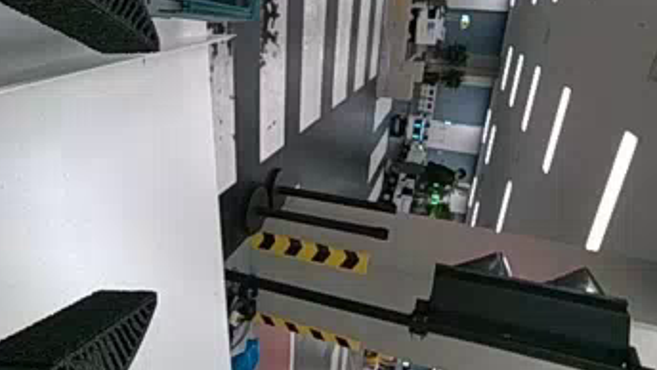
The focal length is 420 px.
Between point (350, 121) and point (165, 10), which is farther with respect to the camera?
point (350, 121)

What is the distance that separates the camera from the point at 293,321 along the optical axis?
9.547 feet

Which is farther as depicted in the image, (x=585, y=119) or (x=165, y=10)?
(x=585, y=119)

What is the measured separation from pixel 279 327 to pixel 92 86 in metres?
2.775

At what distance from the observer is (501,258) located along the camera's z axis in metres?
1.926

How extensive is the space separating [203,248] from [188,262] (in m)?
0.045

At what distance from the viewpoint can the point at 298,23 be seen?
2926mm

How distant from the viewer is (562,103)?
584.6 centimetres

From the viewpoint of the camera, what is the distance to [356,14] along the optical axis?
449.1 cm

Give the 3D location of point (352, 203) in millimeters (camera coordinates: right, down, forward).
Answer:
(164, 126, 2945)

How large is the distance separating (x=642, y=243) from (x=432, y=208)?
804.9 cm

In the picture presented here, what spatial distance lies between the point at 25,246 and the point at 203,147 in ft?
0.980

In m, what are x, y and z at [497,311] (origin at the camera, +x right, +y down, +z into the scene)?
(0.679, 0.512, 1.707)

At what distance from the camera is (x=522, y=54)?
988.6cm

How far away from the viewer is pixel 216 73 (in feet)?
6.631

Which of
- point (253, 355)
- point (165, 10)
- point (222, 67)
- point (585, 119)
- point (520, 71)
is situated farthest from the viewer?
point (520, 71)

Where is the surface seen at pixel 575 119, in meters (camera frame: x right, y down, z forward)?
(3.122, -0.839, 5.298)

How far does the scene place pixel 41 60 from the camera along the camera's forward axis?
363 mm

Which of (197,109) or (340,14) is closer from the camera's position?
(197,109)

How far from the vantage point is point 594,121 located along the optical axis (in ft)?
15.128

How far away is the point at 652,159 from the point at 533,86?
205.89 inches

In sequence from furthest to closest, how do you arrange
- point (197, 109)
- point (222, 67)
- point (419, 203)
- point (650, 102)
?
point (419, 203) > point (650, 102) > point (222, 67) > point (197, 109)

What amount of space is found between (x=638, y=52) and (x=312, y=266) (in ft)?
11.722
